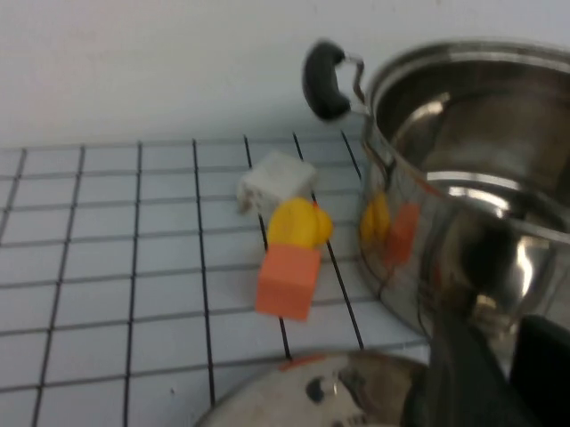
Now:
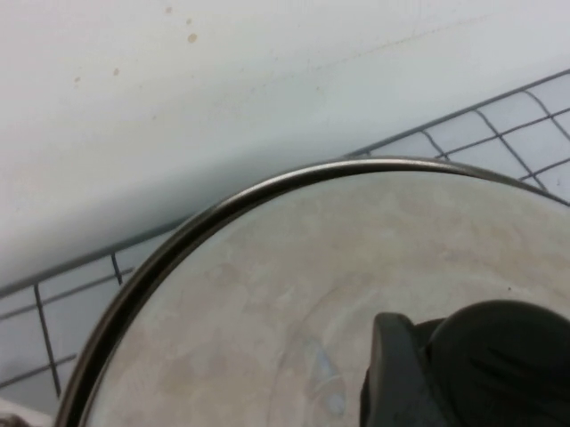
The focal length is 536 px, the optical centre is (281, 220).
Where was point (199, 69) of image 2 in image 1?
[435, 27]
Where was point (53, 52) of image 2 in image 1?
out of view
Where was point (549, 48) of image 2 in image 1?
out of view
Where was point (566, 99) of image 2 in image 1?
out of view
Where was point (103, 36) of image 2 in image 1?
out of view
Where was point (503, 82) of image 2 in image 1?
out of view
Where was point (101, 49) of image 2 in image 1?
out of view
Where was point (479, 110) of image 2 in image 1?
out of view
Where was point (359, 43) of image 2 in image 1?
[533, 39]
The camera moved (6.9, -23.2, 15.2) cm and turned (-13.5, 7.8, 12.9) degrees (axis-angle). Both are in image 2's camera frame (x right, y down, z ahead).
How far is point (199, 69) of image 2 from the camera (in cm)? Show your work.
Match in image 1: (435, 27)
Lens distortion: small
Corrected for the turn = (435, 27) rotated by (13.5, -7.8, -12.9) degrees = (307, -150)
Parallax in y = -150 − 69 = -219 px
Pixels from centre = -150 − 220 = -370 px
Depth = (focal length × move down − pixels from centre × move ahead) ÷ parallax = (536 × (-23.2) − (-370) × 15.2) ÷ (-219) = (-12435.2 − (-5624)) ÷ (-219) = -6811.2 ÷ (-219) = 31.1 cm
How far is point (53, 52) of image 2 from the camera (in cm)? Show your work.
Match in image 1: out of view, so can't triangulate
Estimated depth ≈ 26.8 cm
